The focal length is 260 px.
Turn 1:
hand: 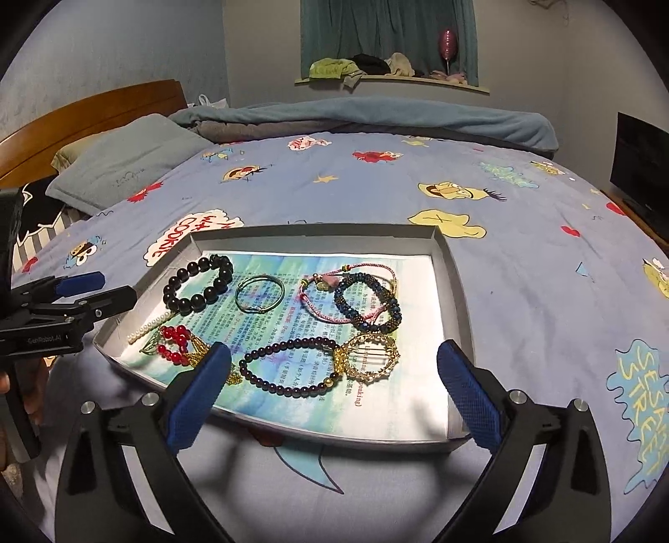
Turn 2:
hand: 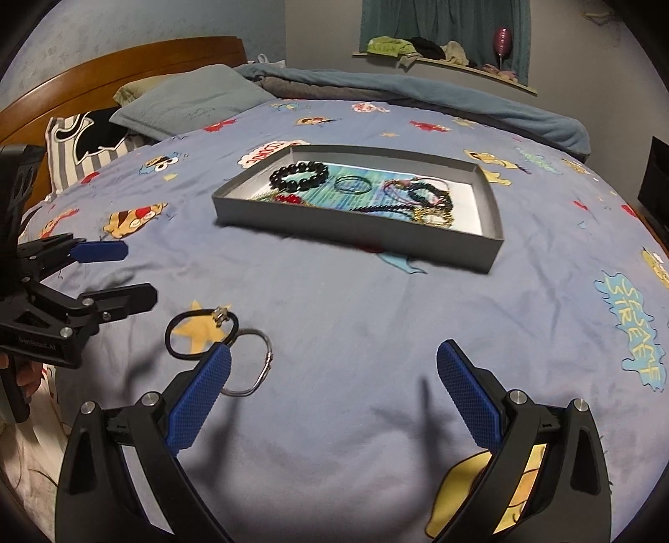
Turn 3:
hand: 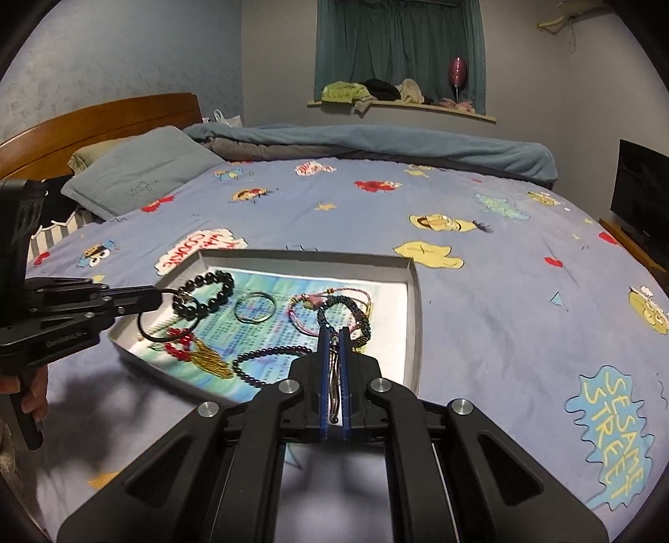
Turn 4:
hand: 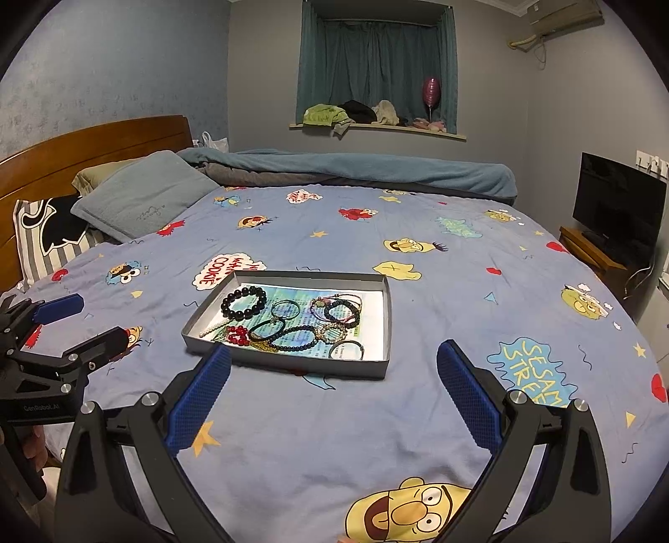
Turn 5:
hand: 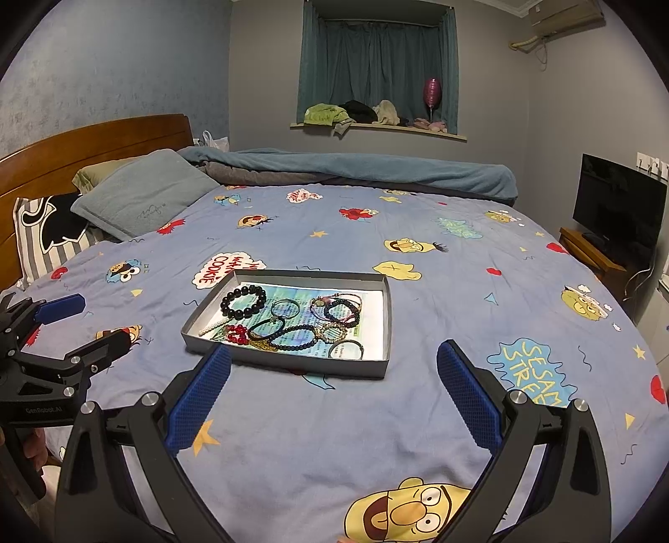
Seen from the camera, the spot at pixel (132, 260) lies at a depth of 22 in.
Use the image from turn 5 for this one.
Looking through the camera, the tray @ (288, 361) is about 12 in away.
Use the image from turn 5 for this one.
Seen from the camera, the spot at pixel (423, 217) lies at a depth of 32 in.
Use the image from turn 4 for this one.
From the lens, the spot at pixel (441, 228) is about 29 in away.
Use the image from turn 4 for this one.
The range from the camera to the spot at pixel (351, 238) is 26 in.
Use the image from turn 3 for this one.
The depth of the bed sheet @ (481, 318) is 9 in.
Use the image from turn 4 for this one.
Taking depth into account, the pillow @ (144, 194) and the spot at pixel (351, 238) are 34 in apart.
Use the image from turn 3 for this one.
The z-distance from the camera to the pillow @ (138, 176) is 27 in.
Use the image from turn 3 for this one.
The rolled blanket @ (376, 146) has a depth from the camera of 38 in.
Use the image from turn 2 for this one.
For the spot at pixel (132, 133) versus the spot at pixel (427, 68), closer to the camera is the spot at pixel (132, 133).
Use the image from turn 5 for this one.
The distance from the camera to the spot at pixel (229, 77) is 73 in.
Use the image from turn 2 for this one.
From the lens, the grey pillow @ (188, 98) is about 27 in away.
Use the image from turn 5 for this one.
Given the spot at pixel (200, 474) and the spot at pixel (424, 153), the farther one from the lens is the spot at pixel (424, 153).
